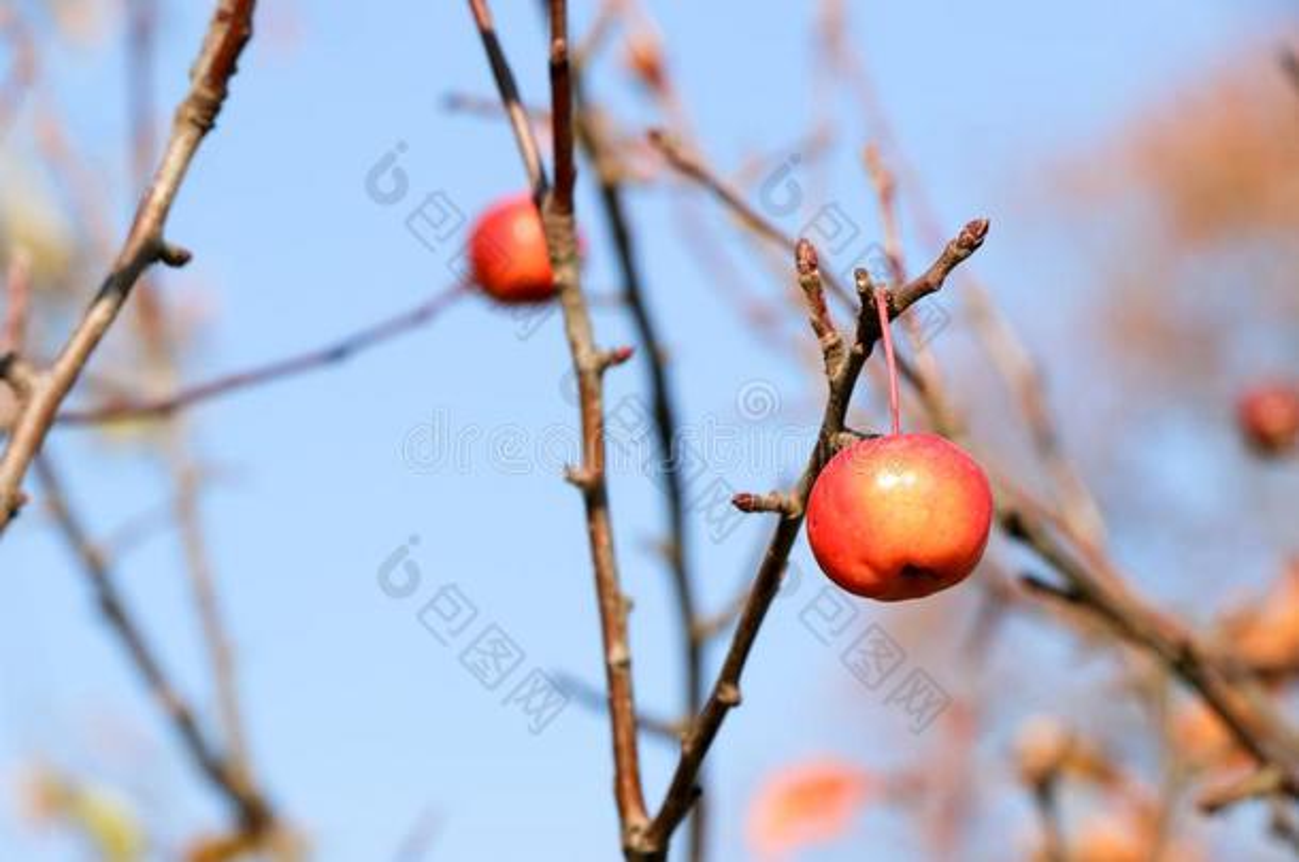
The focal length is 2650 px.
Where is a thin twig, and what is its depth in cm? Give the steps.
Pixel: (267, 371)
Endpoints: (58, 422), (463, 294)
Apparent span = sqrt((463 - 58)^2 + (422 - 294)^2) = 425 px
True span ≈ 10.4 cm
Depth = focal length * true span / apparent span = 2650 * 10.4 / 425 = 64.8 cm
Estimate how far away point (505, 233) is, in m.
0.68
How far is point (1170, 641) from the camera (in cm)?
66.5
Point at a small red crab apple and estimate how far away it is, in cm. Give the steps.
Pixel: (899, 509)
Endpoints: (882, 292), (897, 601)
Apparent span = sqrt((897 - 882)^2 + (601 - 292)^2) = 309 px
True span ≈ 5.2 cm
Depth = focal length * true span / apparent span = 2650 * 5.2 / 309 = 44.6 cm
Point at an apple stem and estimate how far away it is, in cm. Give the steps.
Pixel: (889, 360)
Endpoints: (880, 288), (899, 433)
Apparent span = sqrt((899 - 880)^2 + (433 - 288)^2) = 146 px
True span ≈ 2.5 cm
Depth = focal length * true span / apparent span = 2650 * 2.5 / 146 = 45.4 cm
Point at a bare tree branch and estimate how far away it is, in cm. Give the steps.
Pixel: (799, 501)
Endpoints: (654, 846), (969, 224)
Apparent span = sqrt((969 - 654)^2 + (846 - 224)^2) = 697 px
True span ≈ 12.1 cm
Depth = focal length * true span / apparent span = 2650 * 12.1 / 697 = 46.0 cm
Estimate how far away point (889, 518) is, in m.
0.44
